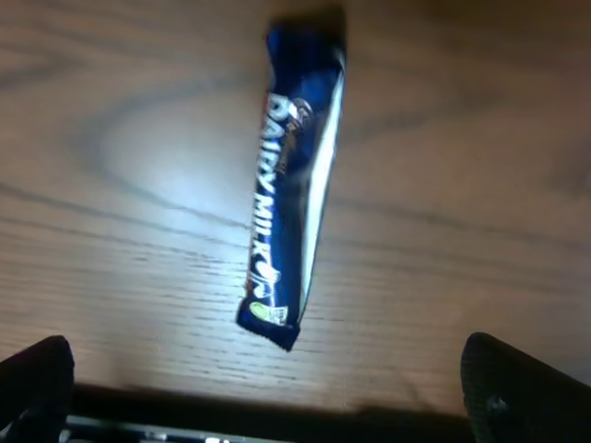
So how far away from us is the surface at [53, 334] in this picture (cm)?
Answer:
It's 23.2 centimetres away.
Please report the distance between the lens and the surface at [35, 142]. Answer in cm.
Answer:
That's 18.7 centimetres.
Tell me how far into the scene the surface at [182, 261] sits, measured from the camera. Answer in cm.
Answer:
The surface at [182, 261] sits about 21.4 centimetres away.
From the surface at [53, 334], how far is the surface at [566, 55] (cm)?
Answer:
About 30.3 centimetres apart.
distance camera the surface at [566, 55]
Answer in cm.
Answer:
17.8 centimetres from the camera.
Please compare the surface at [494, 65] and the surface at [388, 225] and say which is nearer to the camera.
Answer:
The nearer one is the surface at [494, 65].
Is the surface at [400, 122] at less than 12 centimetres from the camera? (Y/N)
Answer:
N
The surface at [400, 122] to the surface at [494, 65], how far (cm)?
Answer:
About 4.4 centimetres apart.
